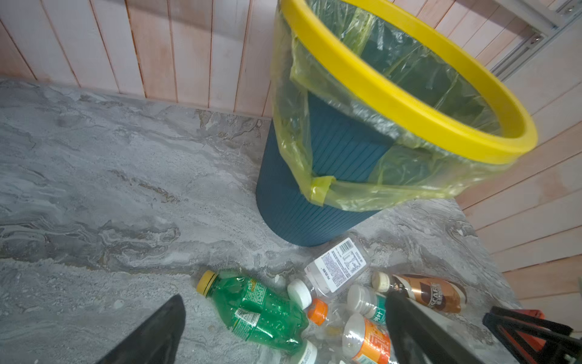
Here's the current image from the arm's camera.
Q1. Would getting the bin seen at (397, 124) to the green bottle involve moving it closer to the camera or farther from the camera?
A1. farther

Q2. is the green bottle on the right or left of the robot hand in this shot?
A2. left

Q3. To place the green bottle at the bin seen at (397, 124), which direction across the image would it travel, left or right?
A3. right

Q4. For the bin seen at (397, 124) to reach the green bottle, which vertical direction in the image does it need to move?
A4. down

